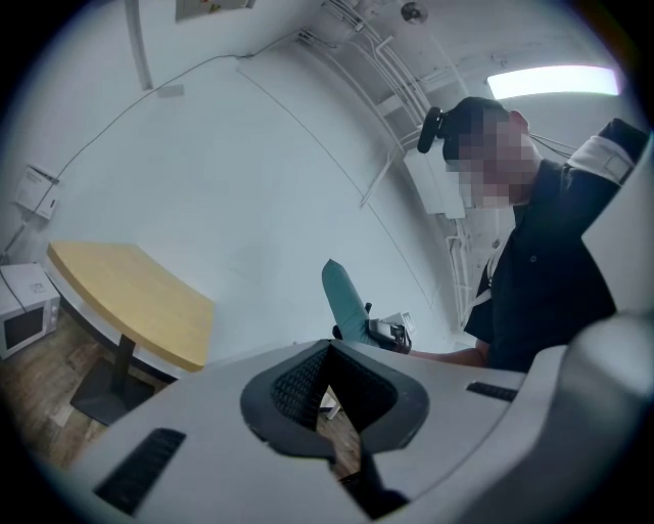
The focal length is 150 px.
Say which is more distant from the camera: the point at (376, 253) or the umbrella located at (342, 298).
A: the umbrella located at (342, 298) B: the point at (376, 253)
B
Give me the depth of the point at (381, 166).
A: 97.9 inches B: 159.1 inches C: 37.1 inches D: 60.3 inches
D
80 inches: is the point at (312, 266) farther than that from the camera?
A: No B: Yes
A
